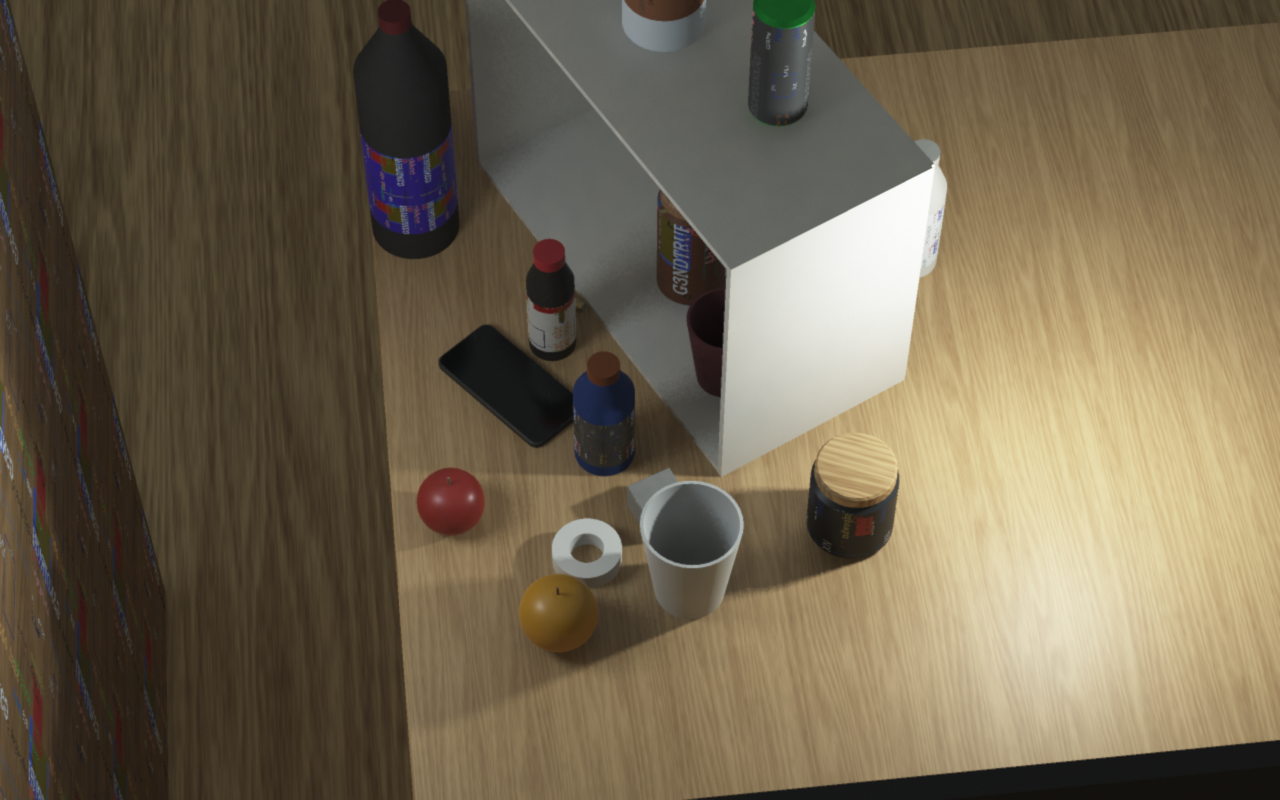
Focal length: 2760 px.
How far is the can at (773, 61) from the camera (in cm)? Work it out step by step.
Actual size ≈ 5.2 cm
Opposite edges: (750, 60), (810, 63)
Apparent size = √((810 - 750)² + (63 - 60)²) = 60 px
Depth = focal length × actual size / apparent size = 2760 × 5.2 / 60 = 239.2 cm
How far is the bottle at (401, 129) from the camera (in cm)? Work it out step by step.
Actual size ≈ 8.6 cm
Opposite edges: (361, 134), (451, 124)
Apparent size = √((451 - 361)² + (134 - 124)²) = 91 px
Depth = focal length × actual size / apparent size = 2760 × 8.6 / 91 = 260.8 cm
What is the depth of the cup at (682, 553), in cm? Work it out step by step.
Actual size ≈ 12.5 cm
Opposite edges: (666, 610), (704, 482)
Apparent size = √((704 - 666)² + (610 - 482)²) = 134 px
Depth = focal length × actual size / apparent size = 2760 × 12.5 / 134 = 257.5 cm
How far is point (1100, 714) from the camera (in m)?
2.458
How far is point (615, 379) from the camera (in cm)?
250.7
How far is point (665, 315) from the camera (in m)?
2.705
